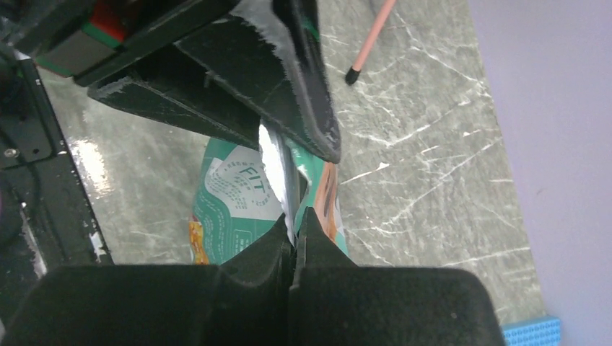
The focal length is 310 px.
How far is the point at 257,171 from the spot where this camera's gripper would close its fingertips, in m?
0.06

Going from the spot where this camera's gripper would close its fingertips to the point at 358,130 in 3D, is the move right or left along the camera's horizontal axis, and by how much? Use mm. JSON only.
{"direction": "right", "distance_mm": 83}

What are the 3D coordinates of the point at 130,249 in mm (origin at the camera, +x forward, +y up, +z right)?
(402, -101, -235)

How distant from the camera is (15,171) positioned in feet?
1.18

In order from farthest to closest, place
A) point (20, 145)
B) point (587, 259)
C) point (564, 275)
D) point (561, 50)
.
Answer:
point (564, 275)
point (587, 259)
point (561, 50)
point (20, 145)

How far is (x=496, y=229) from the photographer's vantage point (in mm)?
620

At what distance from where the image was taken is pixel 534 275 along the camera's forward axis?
0.66 metres

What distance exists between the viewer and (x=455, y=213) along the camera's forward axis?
585 millimetres

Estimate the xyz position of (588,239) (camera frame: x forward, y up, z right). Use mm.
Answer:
(552, -121, 493)

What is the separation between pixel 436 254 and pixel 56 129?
1.987 feet

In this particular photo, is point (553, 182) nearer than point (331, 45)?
No

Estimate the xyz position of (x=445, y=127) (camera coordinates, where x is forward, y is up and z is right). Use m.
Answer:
(0.580, 0.081, 0.249)

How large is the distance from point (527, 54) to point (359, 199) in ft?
1.28

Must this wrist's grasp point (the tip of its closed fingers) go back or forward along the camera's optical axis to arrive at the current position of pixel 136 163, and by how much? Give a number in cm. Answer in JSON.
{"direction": "forward", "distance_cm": 25.6}

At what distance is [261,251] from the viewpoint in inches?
3.47

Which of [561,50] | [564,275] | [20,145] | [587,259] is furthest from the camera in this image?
[564,275]

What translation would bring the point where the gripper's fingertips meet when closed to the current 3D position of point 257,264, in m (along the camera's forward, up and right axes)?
(-0.071, -0.004, -0.008)

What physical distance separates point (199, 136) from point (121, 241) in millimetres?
168

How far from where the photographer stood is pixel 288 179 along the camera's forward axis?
12.3 cm

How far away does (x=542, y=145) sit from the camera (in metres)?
0.57

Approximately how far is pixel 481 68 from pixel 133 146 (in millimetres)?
628

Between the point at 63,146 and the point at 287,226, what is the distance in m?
0.40

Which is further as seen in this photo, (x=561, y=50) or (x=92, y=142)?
(x=561, y=50)

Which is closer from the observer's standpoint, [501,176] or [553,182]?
[553,182]

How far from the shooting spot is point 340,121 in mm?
506

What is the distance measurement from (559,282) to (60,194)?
2.838ft

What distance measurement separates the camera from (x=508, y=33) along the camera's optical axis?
1.834 ft
